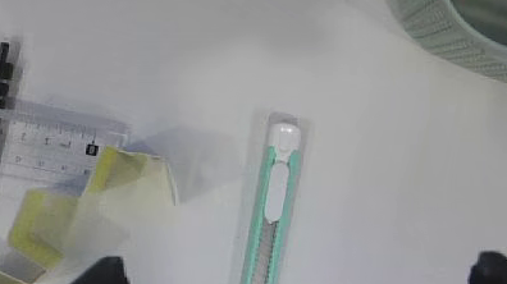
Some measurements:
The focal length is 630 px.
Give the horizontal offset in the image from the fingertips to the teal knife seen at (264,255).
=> Left: 1.3 centimetres
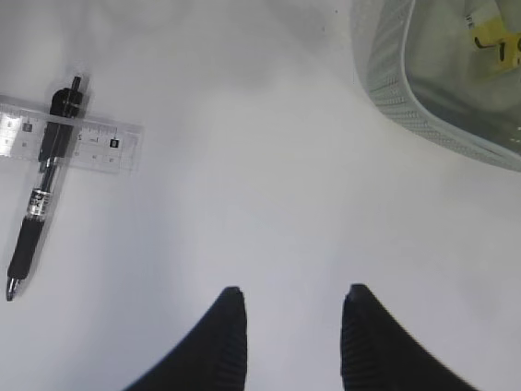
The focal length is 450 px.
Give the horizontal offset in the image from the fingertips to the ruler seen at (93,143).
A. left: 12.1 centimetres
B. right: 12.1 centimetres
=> A.
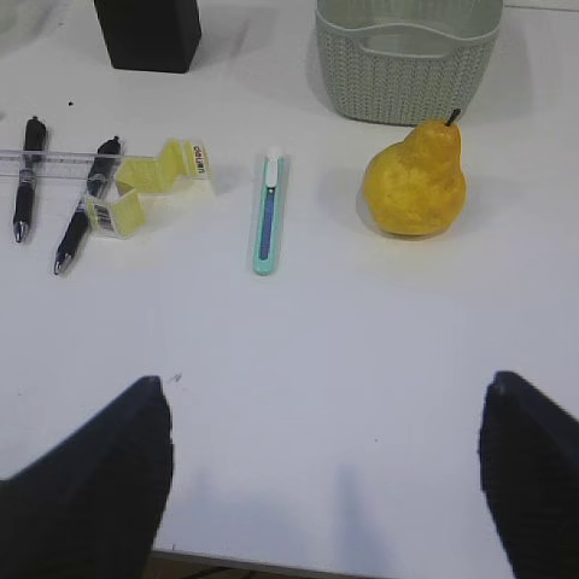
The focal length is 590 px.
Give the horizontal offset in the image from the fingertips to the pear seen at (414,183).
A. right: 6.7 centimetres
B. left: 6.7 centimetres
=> A.
